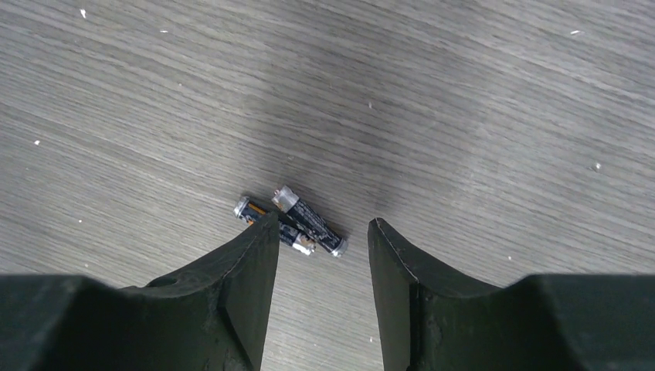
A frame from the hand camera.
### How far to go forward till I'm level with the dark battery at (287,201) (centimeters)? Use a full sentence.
The axial distance from the jaws to the dark battery at (287,201) is 0.9 cm.

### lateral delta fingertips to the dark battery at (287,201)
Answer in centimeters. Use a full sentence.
With respect to the gripper tips, the lateral displacement of the dark battery at (287,201) is 1.6 cm left.

